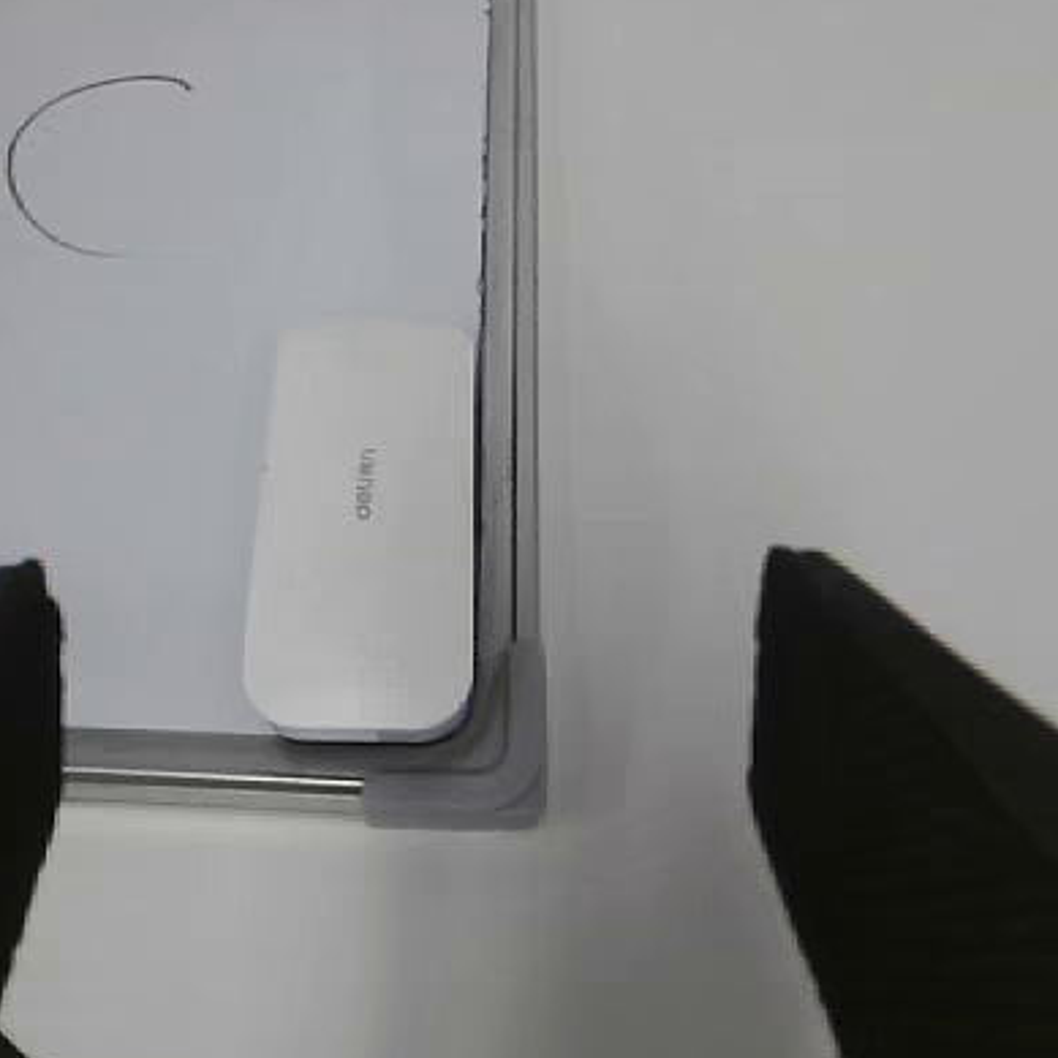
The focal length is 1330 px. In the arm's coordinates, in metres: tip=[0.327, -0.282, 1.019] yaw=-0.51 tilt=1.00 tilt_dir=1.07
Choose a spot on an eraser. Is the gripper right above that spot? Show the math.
Eraser: pixel (360, 534)
Going straight down, the gripper lands at: (411, 1018)
Offset right in the image ≈ -0.011 m
Offset up in the image ≈ 0.119 m
Image right, in the arm's axes = (cos(yaw), sin(yaw)) = (cos(-0.51), sin(-0.51)) = (0.873, -0.488)
Image up, in the arm's axes = (-sin(yaw), cos(yaw)) = (0.488, 0.873)
Move = offset right · image right + offset up · image up = -0.011 · (0.873, -0.488) + 0.119 · (0.488, 0.873) = (0.048, 0.109) m
Goal = tip + move = (0.327, -0.282) + (0.048, 0.109) = (0.375, -0.173) m
Length of the move = √(0.048² + 0.109²) = 0.119 m
Lined up (within 0.02 m)? 0.119 ≥ 0.02, so no
